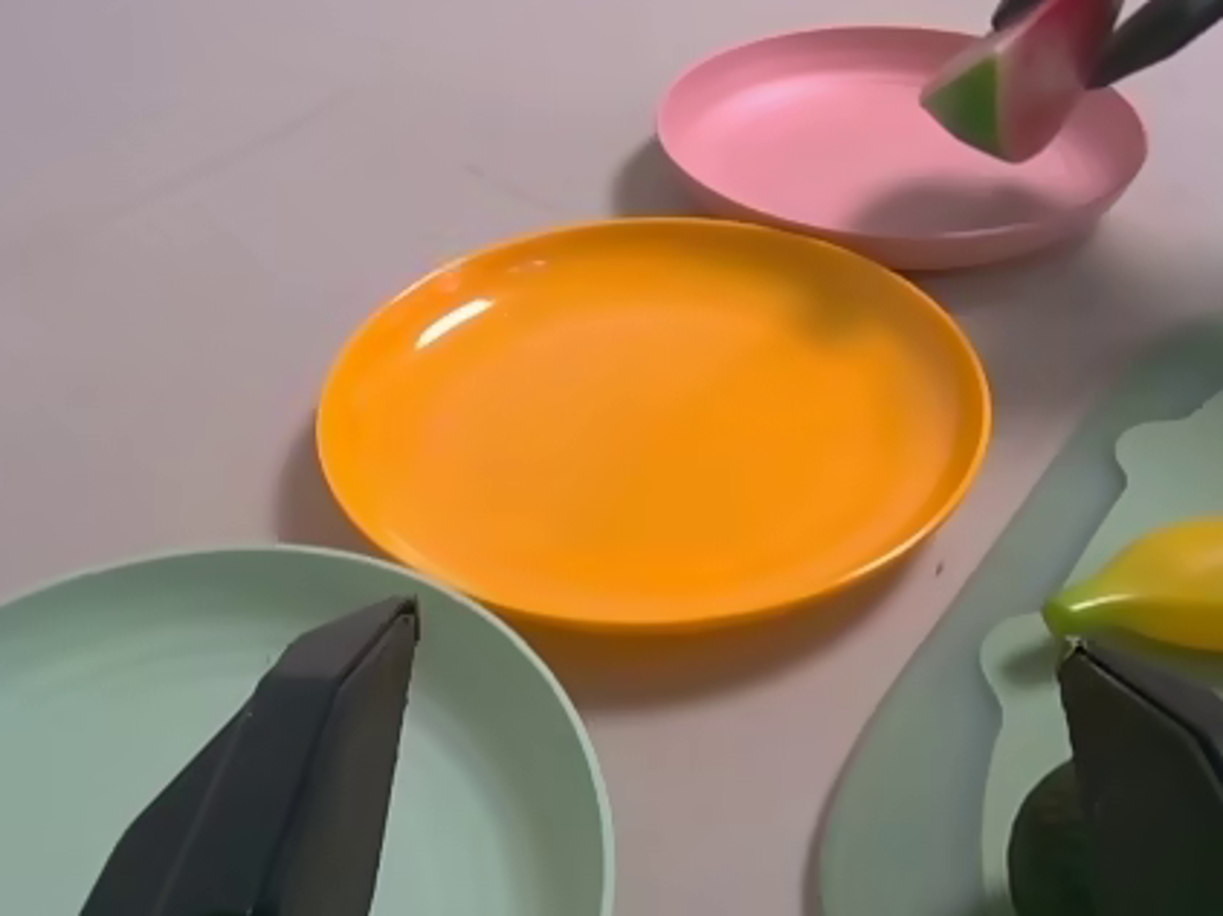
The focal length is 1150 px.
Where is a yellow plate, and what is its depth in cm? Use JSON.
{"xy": [618, 421], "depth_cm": 37.0}
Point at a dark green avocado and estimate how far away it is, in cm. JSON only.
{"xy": [1047, 873], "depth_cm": 20.0}
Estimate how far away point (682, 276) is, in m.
0.42
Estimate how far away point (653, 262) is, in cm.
42.2
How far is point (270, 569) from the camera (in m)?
0.29
